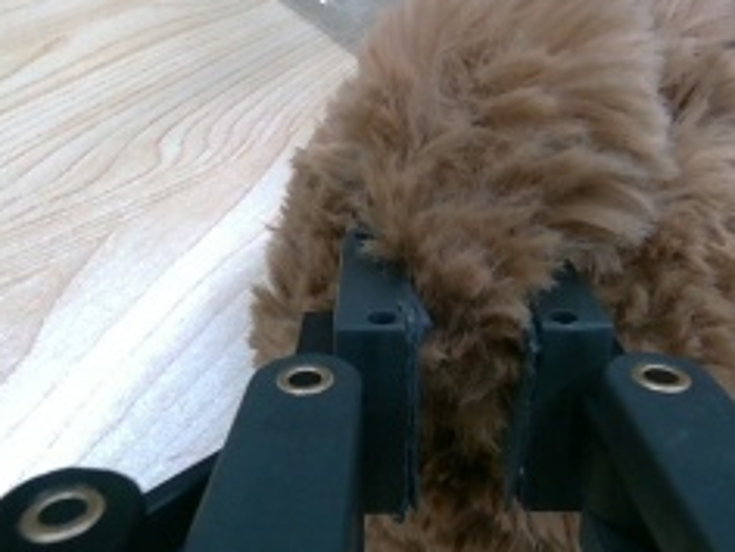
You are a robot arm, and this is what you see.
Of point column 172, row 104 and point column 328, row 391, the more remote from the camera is point column 172, row 104.
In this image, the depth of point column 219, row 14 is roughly 12 in.
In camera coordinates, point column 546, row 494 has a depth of 4 in.
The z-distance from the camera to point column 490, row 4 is 4 in.
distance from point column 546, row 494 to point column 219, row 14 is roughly 11 in
